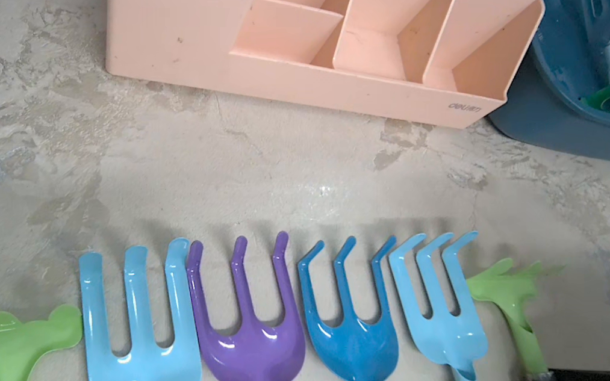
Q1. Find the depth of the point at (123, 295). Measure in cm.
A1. ~22.9 cm

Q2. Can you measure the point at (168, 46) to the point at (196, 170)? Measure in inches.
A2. ~3.1 in

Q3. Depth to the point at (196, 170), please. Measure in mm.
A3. ~281 mm

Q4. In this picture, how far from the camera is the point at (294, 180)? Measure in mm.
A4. ~315 mm

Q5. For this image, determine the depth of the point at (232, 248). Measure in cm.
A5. ~27.3 cm

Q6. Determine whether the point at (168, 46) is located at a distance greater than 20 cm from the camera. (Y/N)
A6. Y

